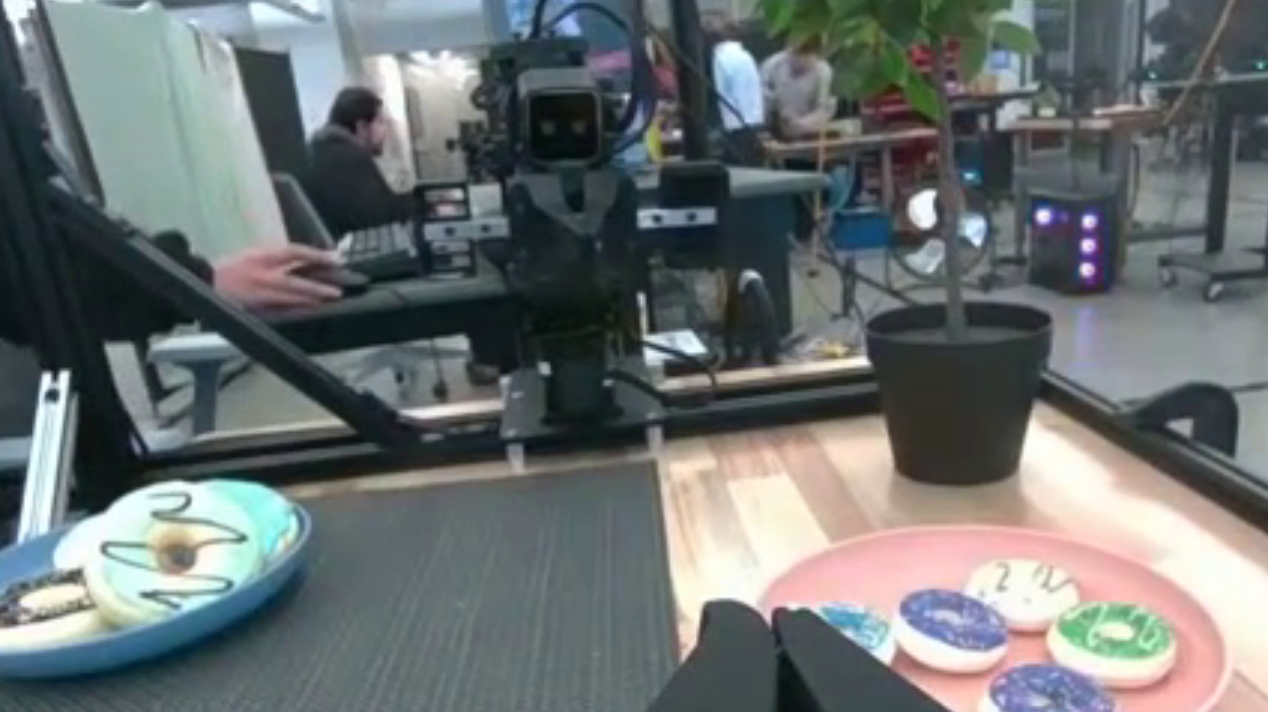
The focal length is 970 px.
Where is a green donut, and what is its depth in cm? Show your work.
Location: (1122, 632)
Endpoints: (1057, 631), (1173, 631)
Apparent size = 1173 - 1057 = 116 px
Real size ≈ 4.6 cm
Distance = focal length * real size / apparent size = 970 * 4.6 / 116 = 38.5 cm
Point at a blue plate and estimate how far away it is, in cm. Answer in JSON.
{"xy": [124, 647], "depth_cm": 47.6}
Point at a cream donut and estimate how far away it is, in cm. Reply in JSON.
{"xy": [177, 548], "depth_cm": 50.3}
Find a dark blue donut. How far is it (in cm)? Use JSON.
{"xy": [1048, 698], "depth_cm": 36.7}
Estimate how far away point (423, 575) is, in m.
0.570
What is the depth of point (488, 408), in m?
0.812
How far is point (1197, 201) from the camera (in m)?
4.022
